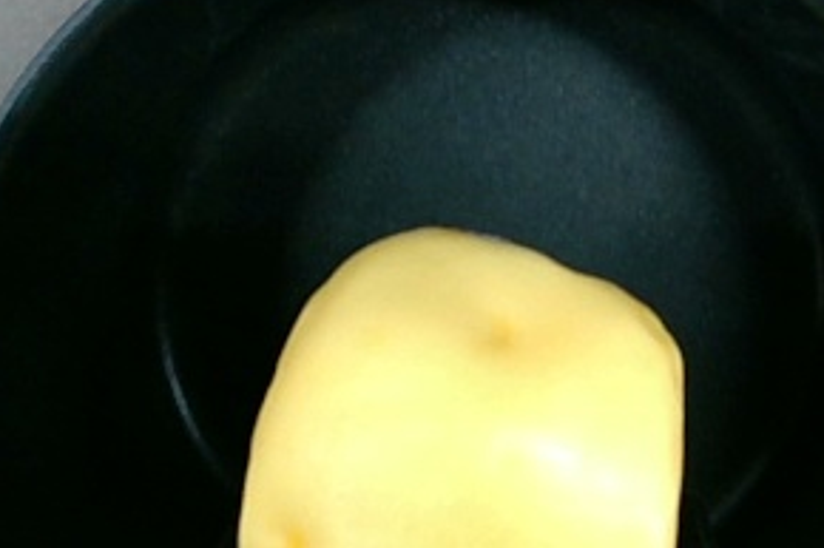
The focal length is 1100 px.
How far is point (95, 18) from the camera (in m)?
0.165
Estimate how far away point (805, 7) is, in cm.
16.7
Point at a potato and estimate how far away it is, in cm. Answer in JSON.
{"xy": [464, 535], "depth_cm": 12.6}
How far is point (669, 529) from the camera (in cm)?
13.3
